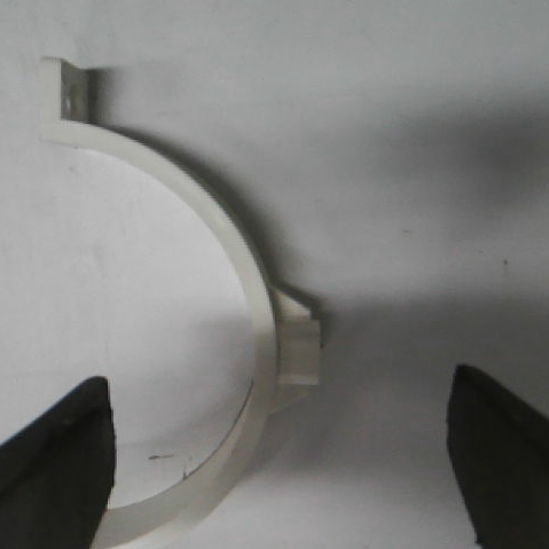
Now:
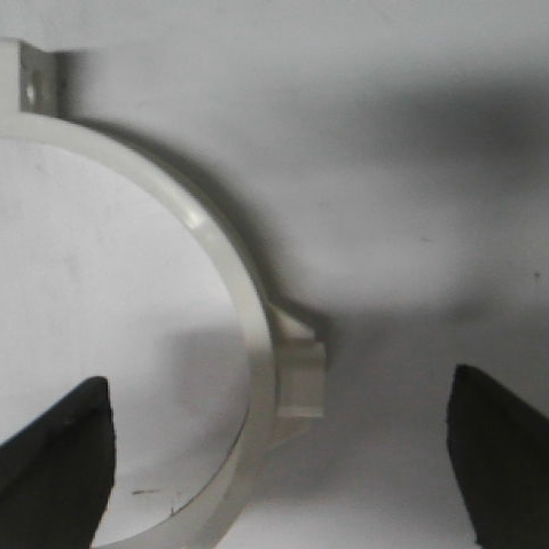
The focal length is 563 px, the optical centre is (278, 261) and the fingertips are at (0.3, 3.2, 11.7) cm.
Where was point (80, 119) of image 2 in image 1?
[111, 127]
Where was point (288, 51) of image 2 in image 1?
[289, 69]
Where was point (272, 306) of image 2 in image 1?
[273, 289]
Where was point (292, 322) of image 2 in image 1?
[291, 301]
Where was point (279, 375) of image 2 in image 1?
[279, 349]
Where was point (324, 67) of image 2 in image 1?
[323, 83]
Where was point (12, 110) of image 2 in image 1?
[53, 119]
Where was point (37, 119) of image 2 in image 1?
[75, 127]
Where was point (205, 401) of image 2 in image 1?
[215, 376]
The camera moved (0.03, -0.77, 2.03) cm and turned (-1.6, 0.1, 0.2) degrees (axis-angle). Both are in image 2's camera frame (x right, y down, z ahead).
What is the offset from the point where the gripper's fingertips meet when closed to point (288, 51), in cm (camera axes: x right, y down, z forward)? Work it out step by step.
Same point in image 1: (289, 69)
Lens distortion: small
Corrected for the turn = (289, 69) rotated by (1.6, -0.1, -0.2) degrees = (287, 51)
Shift in x = 287 - 288 = -1 px, too small to triangulate
Depth ≈ 14.0 cm
Right of the camera = (x - centre x) × depth / focal length = (288 - 278) × 14.0 / 563 = 0.2 cm
Down from the camera = (y - centre y) × depth / focal length = (51 - 261) × 14.0 / 563 = -5.2 cm
From the fingertips = (right, down, depth) - fingertips = (0.2, -5.2, 14.0) - (0.3, 3.2, 11.7) = (-0.1, -8.4, 2.3) cm
Between the fingers? no
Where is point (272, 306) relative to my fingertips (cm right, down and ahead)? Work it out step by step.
Same point in image 1: (273, 289)
Lens distortion: small
Corrected for the turn = (273, 289) rotated by (1.6, -0.1, -0.2) degrees = (272, 273)
Shift in y = 273 - 306 = -33 px
Pixels from centre = 273 - 261 = 12 px
Depth = (focal length × move down - pixels from centre × move ahead) / shift = (563 × (-0.77) - 12 × 2.03) / (-33) = (-433.51 - 24.36) / (-33) = -457.87 / (-33) = 13.9 cm
Right of the camera = (x - centre x) × depth / focal length = (272 - 278) × 13.9 / 563 = -0.1 cm
Down from the camera = (y - centre y) × depth / focal length = (306 - 261) × 13.9 / 563 = 1.1 cm
From the fingertips = (right, down, depth) - fingertips = (-0.1, 1.1, 13.9) - (0.3, 3.2, 11.7) = (-0.4, -2.1, 2.2) cm
Between the fingers? no
